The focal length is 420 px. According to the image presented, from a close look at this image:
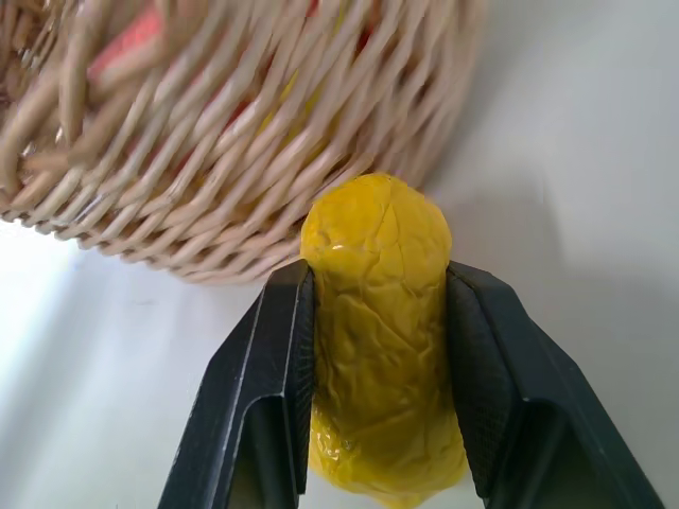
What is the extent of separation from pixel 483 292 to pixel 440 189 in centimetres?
5.5

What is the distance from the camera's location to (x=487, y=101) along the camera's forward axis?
0.391ft

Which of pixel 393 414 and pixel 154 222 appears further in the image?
pixel 154 222

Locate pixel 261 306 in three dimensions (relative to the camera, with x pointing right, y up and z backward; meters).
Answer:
(-0.012, -0.009, -0.071)

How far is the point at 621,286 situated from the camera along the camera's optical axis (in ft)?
0.300

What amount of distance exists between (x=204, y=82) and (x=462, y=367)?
76 mm

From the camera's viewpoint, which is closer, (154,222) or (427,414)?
(427,414)

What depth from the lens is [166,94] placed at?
8.7 cm

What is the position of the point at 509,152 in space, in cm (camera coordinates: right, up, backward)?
(4.9, 2.8, -11.6)

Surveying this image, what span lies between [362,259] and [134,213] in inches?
2.66

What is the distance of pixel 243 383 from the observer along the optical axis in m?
0.061

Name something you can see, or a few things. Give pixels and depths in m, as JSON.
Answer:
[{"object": "lemon", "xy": [382, 330], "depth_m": 0.077}]

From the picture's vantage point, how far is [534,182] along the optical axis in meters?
0.111

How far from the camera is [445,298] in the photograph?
8.2 cm

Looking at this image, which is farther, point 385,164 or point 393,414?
point 385,164

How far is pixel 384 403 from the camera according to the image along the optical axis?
0.076 metres

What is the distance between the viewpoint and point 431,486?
80 mm
